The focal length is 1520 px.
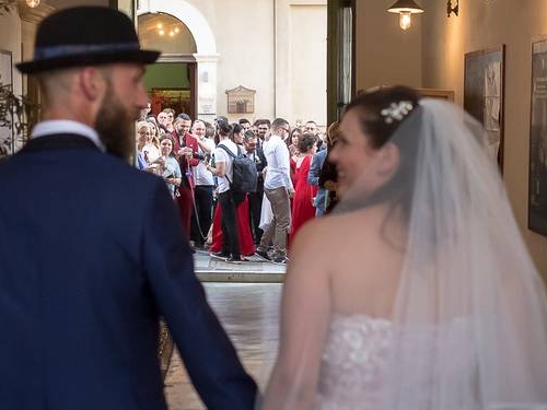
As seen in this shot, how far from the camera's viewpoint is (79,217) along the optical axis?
101 inches

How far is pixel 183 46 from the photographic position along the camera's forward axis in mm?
28482

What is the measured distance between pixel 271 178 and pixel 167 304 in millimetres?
13501

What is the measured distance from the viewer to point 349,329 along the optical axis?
9.09 feet

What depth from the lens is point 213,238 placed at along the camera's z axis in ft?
55.5

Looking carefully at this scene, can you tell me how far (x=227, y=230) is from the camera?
53.4 ft

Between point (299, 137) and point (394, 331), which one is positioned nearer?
point (394, 331)

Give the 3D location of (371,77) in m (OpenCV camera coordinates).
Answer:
(0.94, -1.22, 14.53)

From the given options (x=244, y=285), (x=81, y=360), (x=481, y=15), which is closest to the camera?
(x=81, y=360)

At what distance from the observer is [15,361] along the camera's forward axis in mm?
2595

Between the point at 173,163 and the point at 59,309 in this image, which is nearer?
the point at 59,309

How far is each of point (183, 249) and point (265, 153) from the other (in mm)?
13595

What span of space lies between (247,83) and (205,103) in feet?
3.02

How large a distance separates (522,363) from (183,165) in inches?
540

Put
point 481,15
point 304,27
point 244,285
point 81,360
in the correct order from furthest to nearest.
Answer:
point 304,27 → point 244,285 → point 481,15 → point 81,360

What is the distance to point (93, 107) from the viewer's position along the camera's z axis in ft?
8.71

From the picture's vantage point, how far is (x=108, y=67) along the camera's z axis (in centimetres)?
266

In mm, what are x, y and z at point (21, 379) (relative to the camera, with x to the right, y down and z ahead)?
(-432, 300, 2592)

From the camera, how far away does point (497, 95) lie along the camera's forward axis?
430 inches

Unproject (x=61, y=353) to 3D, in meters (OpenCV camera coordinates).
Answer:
(-0.36, 0.25, 2.57)

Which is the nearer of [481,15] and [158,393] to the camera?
[158,393]

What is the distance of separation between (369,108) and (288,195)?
13.2 metres

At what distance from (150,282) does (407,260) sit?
499 mm
